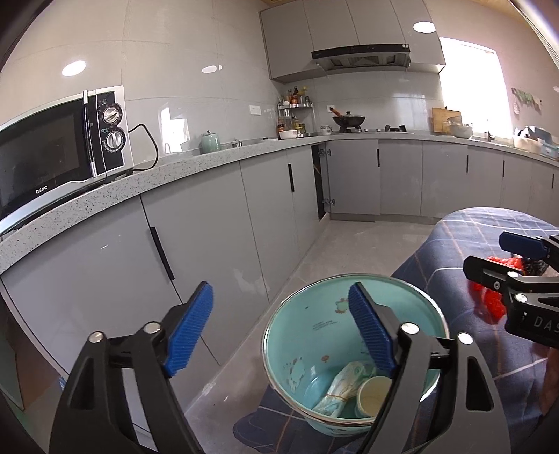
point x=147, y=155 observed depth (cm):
90
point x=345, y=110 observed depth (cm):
195
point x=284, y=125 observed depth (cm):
201
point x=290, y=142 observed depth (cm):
102
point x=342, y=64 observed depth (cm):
163
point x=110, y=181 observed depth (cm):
42
